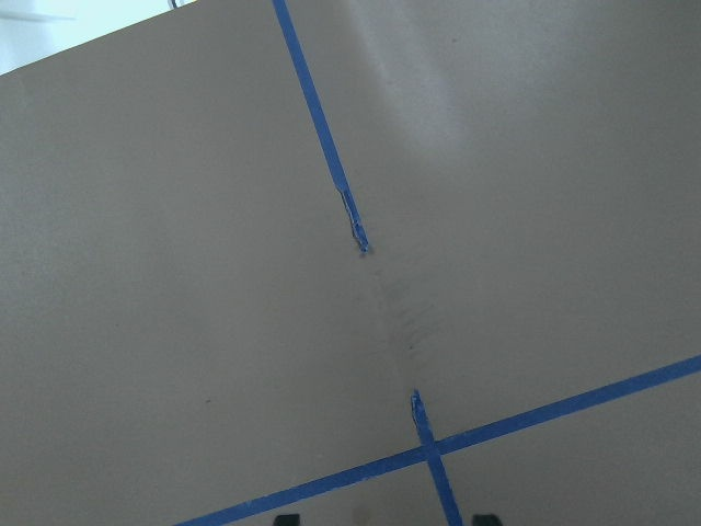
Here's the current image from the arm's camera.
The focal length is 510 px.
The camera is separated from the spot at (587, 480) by 34 cm.
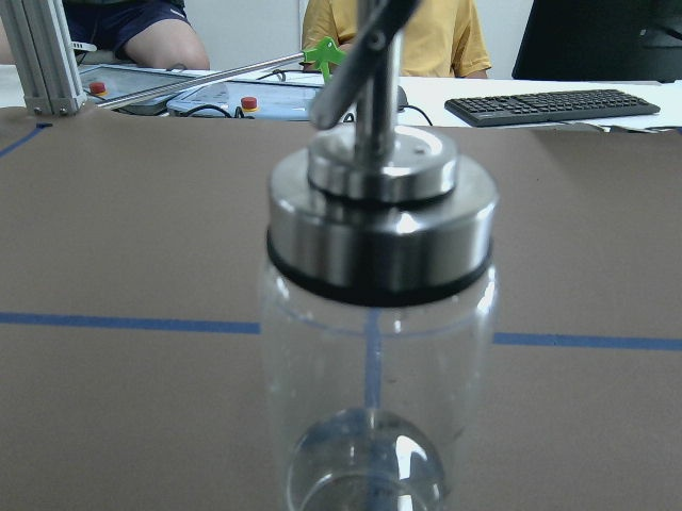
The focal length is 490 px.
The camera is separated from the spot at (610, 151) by 59 cm.
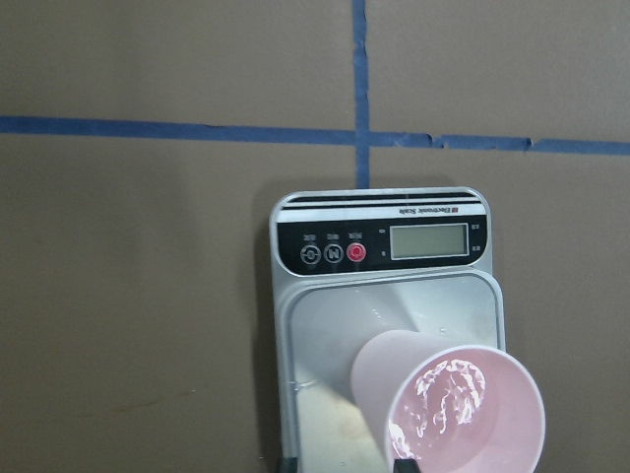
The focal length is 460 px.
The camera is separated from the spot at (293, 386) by 28 cm.
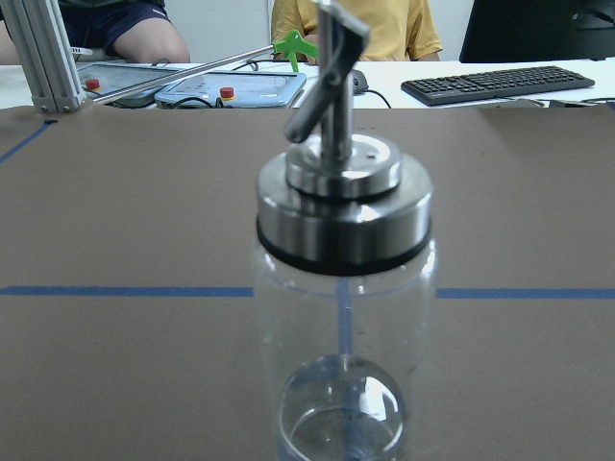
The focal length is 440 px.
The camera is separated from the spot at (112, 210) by 43 cm.
